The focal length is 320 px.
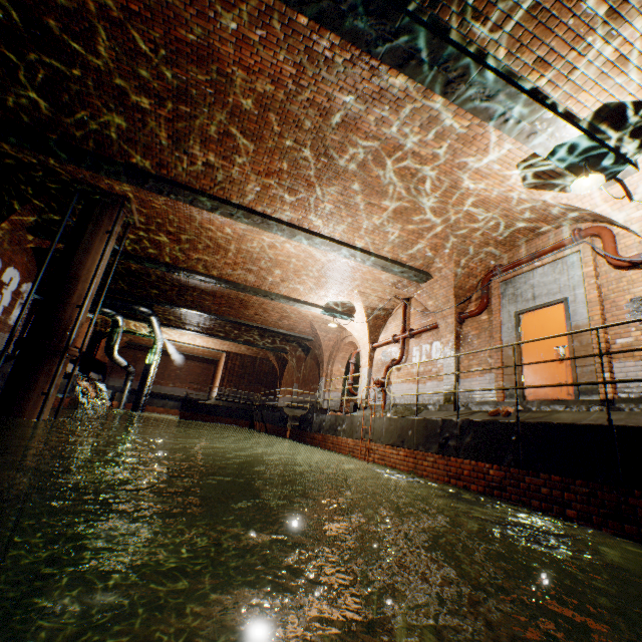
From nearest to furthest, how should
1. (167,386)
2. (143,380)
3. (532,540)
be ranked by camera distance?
(532,540) < (143,380) < (167,386)

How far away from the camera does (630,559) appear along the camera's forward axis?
3562mm

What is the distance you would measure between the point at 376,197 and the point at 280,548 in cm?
1183

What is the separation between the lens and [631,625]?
135 inches

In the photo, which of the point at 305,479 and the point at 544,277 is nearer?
the point at 544,277

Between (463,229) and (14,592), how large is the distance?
1393cm

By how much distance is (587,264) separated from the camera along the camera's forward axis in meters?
6.72

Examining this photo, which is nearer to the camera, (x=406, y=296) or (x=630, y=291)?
(x=630, y=291)

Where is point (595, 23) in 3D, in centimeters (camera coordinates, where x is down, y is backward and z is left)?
(-366, -395, -338)

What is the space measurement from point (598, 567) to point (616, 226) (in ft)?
20.4

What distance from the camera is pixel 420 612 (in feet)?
19.5

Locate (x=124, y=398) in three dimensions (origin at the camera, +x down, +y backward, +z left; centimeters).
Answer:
(647, -2673, 1633)

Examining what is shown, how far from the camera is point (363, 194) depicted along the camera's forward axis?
24.5 ft

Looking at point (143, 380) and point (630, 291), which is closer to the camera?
point (630, 291)

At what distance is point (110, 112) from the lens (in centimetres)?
619

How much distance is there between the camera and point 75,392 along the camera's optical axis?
15039 millimetres

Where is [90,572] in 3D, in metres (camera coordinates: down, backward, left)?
(7.08, -9.04, 6.48)

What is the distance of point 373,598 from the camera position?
284 inches

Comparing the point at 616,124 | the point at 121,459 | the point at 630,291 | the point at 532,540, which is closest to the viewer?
the point at 532,540

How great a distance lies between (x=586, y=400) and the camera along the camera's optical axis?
620cm

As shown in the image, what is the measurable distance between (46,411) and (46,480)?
9.80 m

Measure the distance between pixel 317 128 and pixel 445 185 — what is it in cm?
296

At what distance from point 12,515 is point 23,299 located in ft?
26.4
